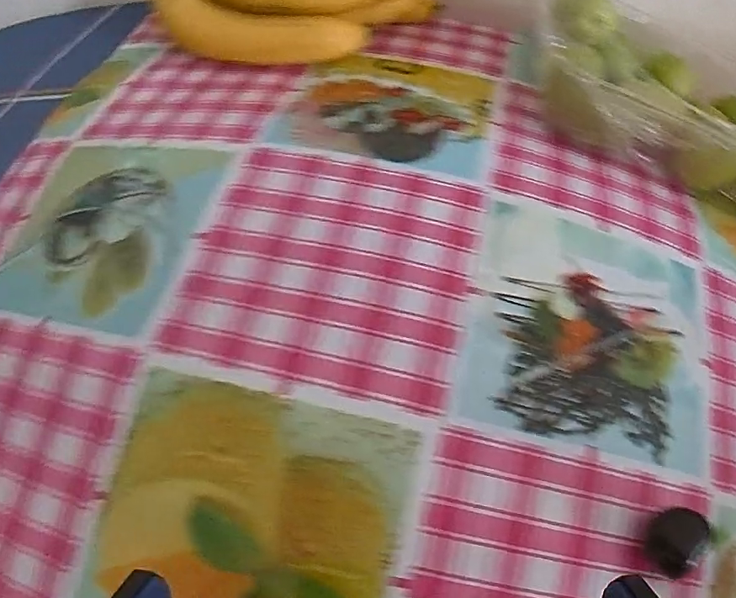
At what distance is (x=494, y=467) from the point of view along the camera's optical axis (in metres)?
0.178

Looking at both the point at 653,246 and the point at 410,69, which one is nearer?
the point at 653,246

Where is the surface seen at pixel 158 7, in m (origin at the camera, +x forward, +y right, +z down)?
(0.306, -0.145, -0.217)

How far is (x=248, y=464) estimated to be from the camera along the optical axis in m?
0.176

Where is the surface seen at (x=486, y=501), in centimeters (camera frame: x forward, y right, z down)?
(17.1, 4.3, 7.1)

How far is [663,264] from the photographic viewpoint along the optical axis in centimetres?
23.4

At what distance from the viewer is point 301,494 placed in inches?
6.71

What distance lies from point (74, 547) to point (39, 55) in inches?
16.72

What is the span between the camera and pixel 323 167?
0.839 ft

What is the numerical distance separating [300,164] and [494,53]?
0.603 feet

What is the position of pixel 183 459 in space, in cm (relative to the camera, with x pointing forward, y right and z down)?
(17.6, -6.9, 5.7)

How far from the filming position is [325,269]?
22.3cm

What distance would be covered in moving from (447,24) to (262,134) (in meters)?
0.192

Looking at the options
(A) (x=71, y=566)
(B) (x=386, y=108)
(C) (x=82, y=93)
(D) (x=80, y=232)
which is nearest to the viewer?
(A) (x=71, y=566)

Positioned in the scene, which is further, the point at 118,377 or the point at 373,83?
the point at 373,83

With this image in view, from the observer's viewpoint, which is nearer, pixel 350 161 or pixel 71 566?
pixel 71 566

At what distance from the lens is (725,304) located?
22.5 centimetres

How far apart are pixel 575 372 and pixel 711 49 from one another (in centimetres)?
31.4

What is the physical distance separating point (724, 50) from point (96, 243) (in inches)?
17.53

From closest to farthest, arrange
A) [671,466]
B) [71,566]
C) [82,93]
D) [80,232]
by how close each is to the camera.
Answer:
[71,566], [671,466], [80,232], [82,93]

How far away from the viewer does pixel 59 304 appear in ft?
0.697

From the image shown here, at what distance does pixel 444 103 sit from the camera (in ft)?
0.967

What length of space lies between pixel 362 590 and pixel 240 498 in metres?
0.054
